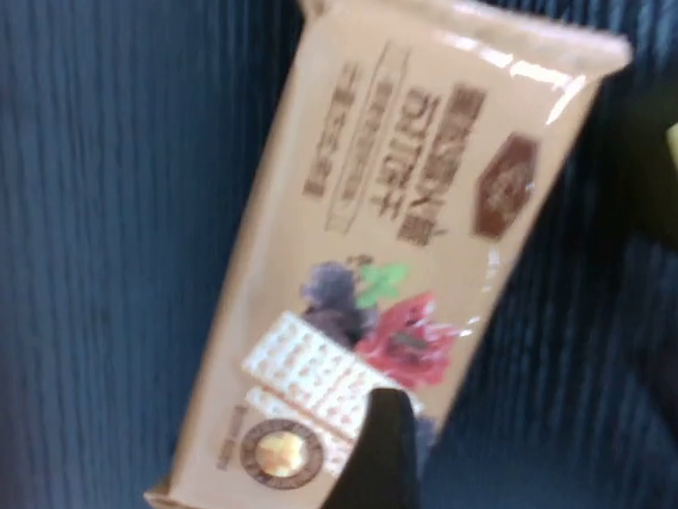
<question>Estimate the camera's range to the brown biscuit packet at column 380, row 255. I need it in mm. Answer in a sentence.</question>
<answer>The camera is separated from the brown biscuit packet at column 380, row 255 by 136 mm.</answer>
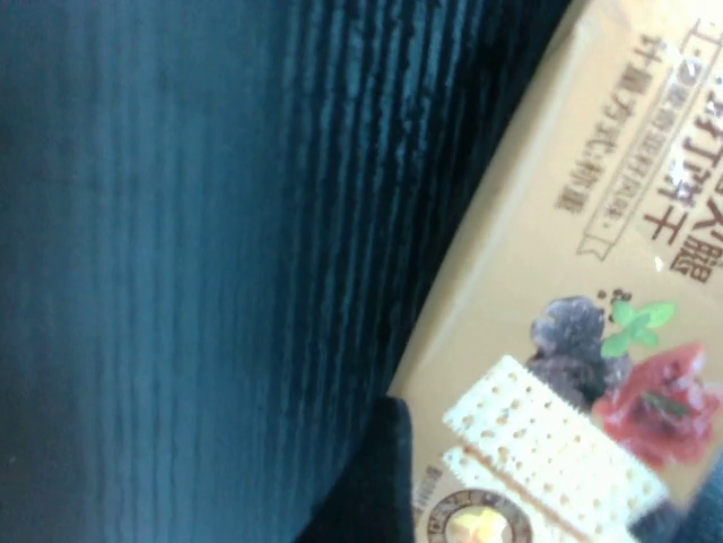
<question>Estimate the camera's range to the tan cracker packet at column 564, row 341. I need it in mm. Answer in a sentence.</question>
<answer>The camera is separated from the tan cracker packet at column 564, row 341 by 106 mm.</answer>
